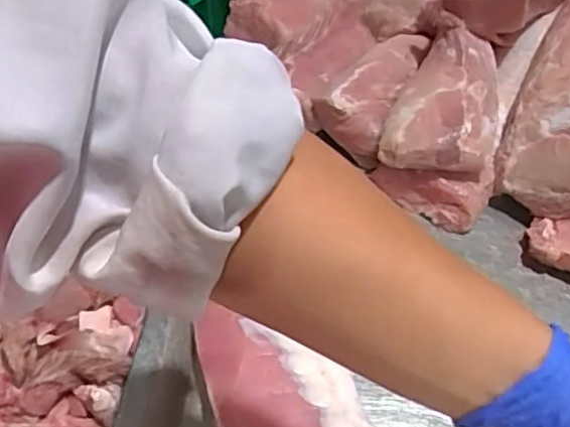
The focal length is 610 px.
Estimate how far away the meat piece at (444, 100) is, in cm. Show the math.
Edge pixels: (460, 24), (460, 175)
Actual size ≈ 18.6 cm
Size in the image = 175 − 24 = 151 px
Distance from the camera = focal length × actual size ÷ size in the image = 610 × 18.6 ÷ 151 = 75.1 cm
